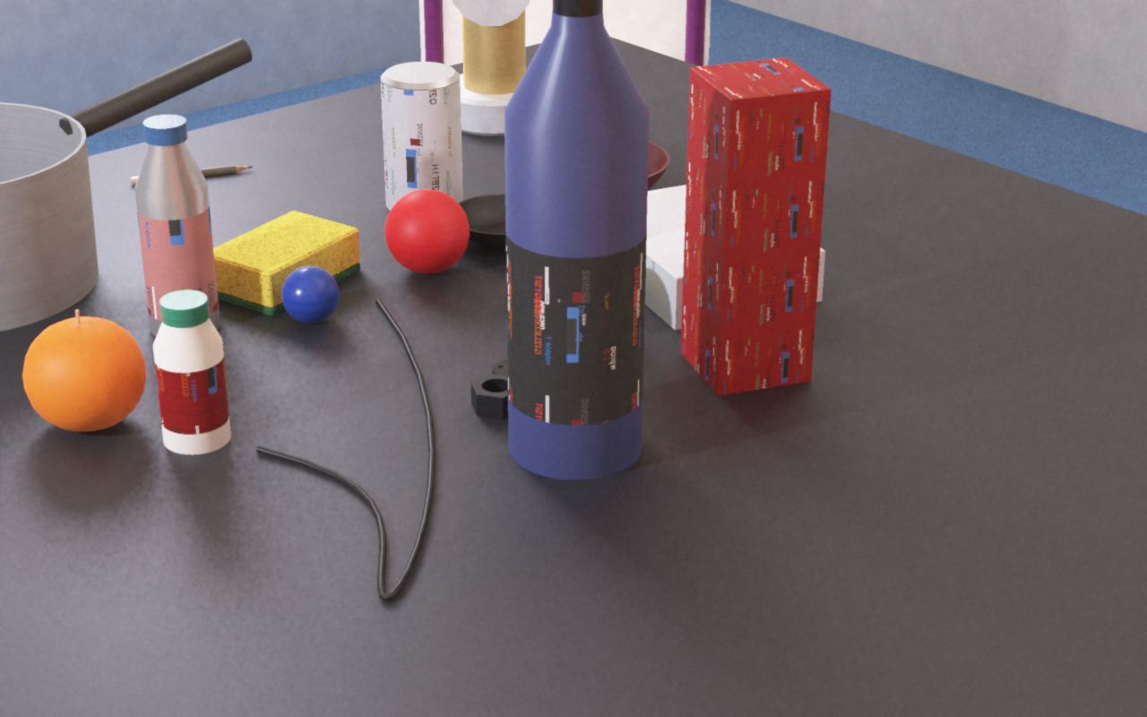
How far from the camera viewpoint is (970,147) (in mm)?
4270

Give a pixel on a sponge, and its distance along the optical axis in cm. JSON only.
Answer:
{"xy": [280, 254], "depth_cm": 141.9}

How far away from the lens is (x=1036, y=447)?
122.8 cm

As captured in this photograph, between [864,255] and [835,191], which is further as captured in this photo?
[835,191]

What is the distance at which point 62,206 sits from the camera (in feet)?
4.536

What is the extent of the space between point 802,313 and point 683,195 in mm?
259

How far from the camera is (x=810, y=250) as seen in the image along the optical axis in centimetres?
126.3

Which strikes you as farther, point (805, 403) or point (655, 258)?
point (655, 258)

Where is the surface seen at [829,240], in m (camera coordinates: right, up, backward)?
(0.213, 0.098, -1.539)

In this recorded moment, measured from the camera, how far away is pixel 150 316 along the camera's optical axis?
53.95 inches

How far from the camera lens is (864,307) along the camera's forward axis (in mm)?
1422

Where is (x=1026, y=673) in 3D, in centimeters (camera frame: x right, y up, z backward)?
(24.6, -17.1, -100.5)

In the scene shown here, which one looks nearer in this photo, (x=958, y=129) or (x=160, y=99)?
(x=160, y=99)

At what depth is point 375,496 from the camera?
116.7cm

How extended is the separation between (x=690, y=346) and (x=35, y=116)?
0.569 metres

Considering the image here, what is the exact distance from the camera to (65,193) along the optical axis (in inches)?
54.46

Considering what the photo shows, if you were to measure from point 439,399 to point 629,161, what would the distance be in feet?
0.868

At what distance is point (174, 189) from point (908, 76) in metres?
3.654
